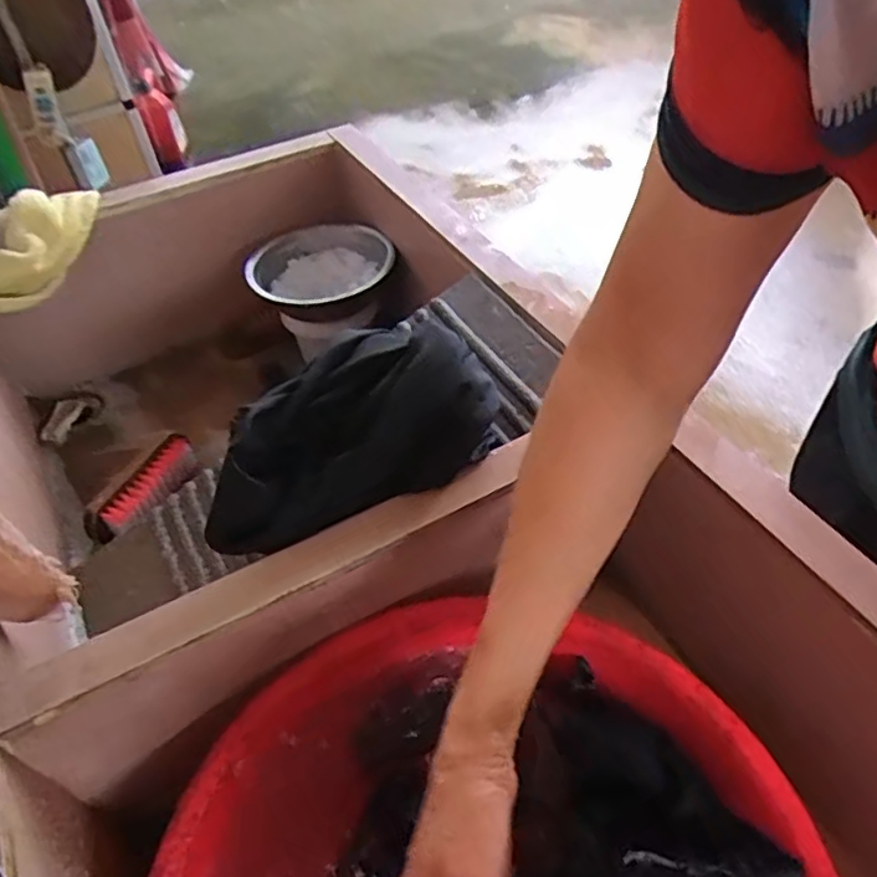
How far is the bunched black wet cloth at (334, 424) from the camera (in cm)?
46.8
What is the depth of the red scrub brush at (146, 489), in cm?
69.9
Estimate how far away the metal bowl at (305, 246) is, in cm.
80.8
